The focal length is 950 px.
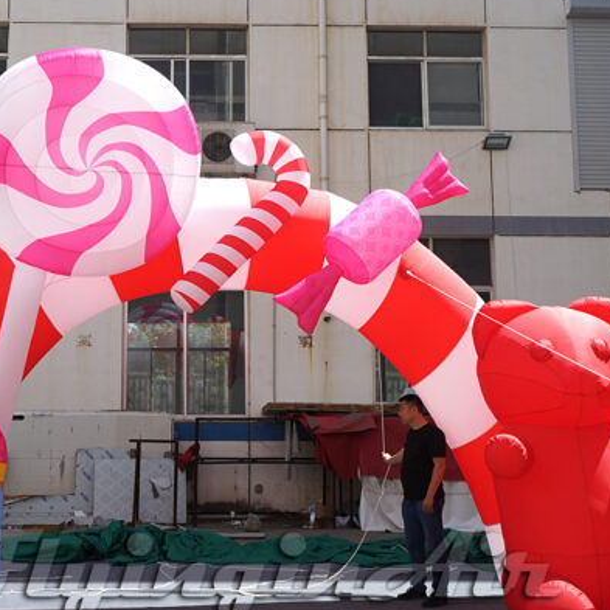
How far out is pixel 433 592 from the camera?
7.58 meters

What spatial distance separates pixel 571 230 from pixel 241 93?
20.0ft

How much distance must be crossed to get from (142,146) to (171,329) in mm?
9887

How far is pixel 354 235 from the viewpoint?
20.9 ft

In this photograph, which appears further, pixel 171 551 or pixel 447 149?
pixel 447 149

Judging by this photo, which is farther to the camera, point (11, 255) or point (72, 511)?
point (72, 511)

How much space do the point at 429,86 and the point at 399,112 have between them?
27.4 inches

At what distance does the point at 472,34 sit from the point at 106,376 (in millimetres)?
8701

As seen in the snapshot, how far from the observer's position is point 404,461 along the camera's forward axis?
8.15 metres

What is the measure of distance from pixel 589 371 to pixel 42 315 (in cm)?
399

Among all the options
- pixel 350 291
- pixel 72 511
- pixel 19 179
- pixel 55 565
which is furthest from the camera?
pixel 72 511

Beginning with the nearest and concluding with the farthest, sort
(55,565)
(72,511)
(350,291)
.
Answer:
(350,291) → (55,565) → (72,511)

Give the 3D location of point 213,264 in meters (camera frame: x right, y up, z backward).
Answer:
(-0.62, 0.27, -6.46)

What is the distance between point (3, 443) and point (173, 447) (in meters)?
8.37

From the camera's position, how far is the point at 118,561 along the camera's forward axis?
31.7 feet

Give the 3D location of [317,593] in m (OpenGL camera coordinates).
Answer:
(0.10, -2.45, -8.05)

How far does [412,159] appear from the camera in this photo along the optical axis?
16.4 metres

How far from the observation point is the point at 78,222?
608cm

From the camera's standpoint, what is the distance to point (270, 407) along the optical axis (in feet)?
46.9

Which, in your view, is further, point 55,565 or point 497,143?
point 497,143

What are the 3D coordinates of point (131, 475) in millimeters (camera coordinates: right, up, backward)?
(-2590, -2544, -14018)

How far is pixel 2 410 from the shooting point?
22.0ft

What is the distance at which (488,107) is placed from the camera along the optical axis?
1659cm
